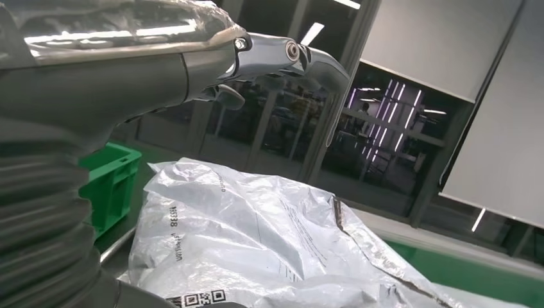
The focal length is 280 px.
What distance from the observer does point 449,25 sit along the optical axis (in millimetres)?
2236

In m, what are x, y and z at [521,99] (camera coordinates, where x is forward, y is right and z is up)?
(2.383, 2.158, 0.492)

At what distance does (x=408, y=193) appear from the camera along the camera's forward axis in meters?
2.736

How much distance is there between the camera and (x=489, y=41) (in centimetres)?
225.2

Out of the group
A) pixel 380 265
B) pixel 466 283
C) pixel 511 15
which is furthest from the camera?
pixel 511 15

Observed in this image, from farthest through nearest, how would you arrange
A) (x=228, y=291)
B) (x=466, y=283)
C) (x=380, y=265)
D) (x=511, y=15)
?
(x=511, y=15) → (x=466, y=283) → (x=380, y=265) → (x=228, y=291)

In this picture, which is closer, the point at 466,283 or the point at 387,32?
the point at 466,283

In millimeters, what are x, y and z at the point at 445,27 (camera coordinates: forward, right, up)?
(2240, 1412, 1048)

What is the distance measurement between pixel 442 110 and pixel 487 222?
1213 millimetres

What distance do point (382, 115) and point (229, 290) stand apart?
8.905ft

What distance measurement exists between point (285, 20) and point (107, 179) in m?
2.123

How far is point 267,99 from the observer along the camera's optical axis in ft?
8.288

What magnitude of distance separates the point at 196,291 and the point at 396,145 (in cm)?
280.9

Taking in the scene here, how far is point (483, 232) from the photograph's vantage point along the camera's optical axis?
8.884 feet

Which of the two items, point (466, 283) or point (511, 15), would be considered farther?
point (511, 15)

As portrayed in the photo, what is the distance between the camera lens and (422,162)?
2666 mm

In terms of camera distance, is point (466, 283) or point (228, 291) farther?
point (466, 283)

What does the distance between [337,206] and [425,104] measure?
2.490 metres

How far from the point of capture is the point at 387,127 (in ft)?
8.663

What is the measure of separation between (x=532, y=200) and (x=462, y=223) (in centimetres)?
60.1

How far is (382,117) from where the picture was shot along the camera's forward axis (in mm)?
2623

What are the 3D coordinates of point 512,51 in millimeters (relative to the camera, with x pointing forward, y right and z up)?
(2325, 2030, 887)

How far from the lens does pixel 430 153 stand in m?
2.637
